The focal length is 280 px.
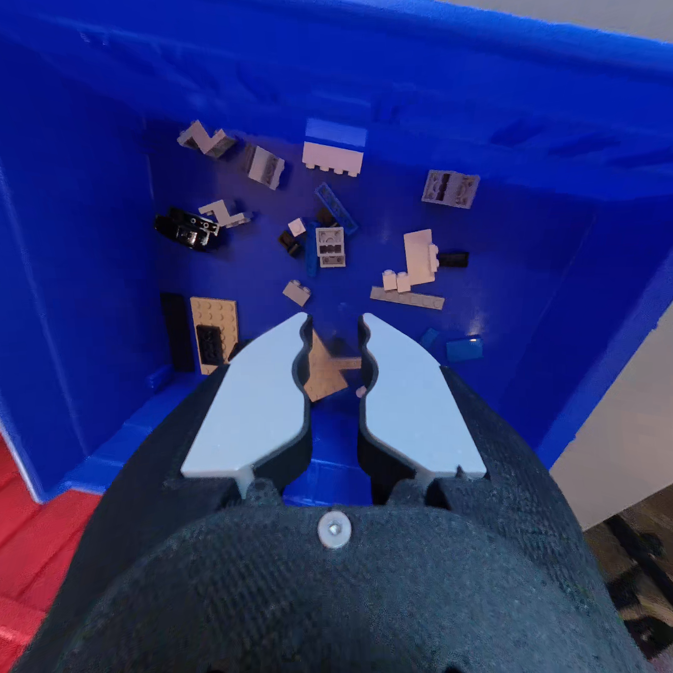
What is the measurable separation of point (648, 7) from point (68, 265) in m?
0.293

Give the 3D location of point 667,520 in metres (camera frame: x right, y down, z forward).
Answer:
(1.488, 0.827, 1.270)

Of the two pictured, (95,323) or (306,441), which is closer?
(306,441)

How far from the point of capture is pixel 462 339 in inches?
7.76

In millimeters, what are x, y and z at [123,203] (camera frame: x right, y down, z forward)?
(-120, -75, 159)

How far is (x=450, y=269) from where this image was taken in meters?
0.179

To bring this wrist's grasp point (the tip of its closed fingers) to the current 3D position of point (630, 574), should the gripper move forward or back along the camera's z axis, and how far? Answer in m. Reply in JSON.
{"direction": "forward", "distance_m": 1.171}

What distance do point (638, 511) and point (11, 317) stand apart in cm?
203.5

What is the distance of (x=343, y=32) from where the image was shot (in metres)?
0.068

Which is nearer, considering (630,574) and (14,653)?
(14,653)

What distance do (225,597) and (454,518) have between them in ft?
0.130

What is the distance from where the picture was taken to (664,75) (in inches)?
2.47

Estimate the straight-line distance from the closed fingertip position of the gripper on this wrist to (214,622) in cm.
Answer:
11.7

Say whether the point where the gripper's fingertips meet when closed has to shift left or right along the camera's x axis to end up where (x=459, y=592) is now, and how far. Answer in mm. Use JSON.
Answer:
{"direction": "right", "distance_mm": 19}

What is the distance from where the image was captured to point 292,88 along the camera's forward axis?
0.098m

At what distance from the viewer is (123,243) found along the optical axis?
0.165 metres

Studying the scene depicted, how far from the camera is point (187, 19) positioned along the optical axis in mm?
74

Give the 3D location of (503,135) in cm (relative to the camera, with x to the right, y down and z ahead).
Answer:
(6.1, -7.3, 10.3)

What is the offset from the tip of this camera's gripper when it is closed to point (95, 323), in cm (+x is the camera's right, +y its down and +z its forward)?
(-13.5, 0.1, 1.4)

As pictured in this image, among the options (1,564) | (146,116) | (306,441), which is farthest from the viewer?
(1,564)

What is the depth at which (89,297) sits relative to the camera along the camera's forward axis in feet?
0.498

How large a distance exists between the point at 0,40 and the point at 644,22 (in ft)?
0.858

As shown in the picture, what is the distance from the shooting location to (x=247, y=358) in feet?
0.317

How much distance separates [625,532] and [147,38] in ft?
2.928

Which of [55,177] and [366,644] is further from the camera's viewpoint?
[55,177]

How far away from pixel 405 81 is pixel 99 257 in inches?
6.56

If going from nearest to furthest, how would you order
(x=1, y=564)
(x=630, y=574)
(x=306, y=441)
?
(x=306, y=441)
(x=1, y=564)
(x=630, y=574)
